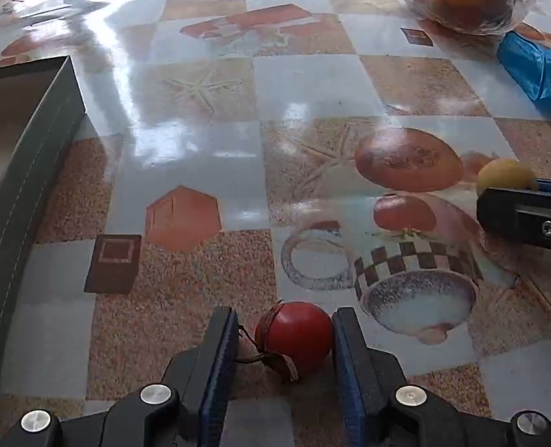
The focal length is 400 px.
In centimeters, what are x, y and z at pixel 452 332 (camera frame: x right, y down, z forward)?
(6.1, 3.8, 12.7)

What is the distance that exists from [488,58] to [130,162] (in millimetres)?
245

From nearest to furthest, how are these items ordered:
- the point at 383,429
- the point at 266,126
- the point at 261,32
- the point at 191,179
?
1. the point at 383,429
2. the point at 191,179
3. the point at 266,126
4. the point at 261,32

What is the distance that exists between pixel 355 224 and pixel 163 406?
103mm

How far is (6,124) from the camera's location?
0.19 meters

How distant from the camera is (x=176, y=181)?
166 mm

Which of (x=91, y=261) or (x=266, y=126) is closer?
(x=91, y=261)

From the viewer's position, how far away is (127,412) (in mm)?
72

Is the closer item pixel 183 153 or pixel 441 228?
pixel 441 228

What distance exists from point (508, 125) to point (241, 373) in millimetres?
191

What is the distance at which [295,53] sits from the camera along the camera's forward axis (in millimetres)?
229

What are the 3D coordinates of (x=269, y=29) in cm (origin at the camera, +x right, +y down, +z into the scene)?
(-0.5, -13.0, 24.8)

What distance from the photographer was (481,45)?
0.25 metres

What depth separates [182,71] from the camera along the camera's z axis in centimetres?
21.7

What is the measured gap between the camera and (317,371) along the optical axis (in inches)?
4.74

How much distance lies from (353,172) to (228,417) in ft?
0.36

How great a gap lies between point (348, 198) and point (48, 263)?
0.12 metres

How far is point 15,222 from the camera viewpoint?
0.13 meters

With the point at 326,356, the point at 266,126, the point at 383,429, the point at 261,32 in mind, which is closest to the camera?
the point at 383,429

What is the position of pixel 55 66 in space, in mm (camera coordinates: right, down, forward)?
(-113, -79, 172)

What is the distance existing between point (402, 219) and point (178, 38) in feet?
0.62

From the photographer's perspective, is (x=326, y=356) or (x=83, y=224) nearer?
(x=326, y=356)

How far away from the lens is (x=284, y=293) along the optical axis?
0.14 meters
